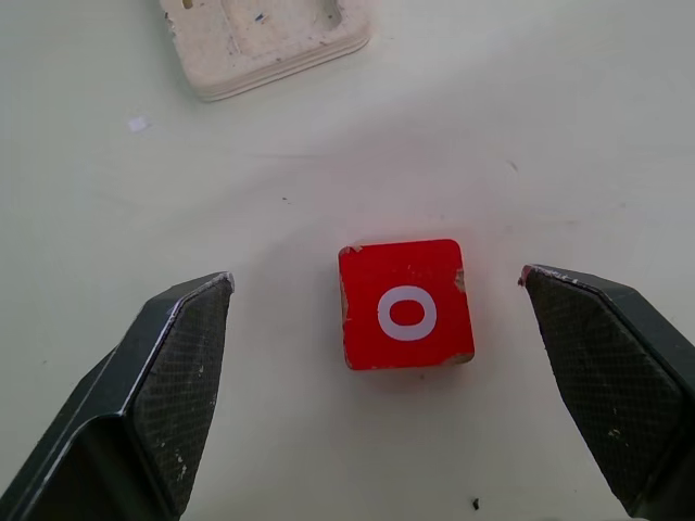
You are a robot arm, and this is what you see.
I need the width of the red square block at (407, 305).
Approx. 3.0 cm.
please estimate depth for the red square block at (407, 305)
Approx. 10.3 cm.
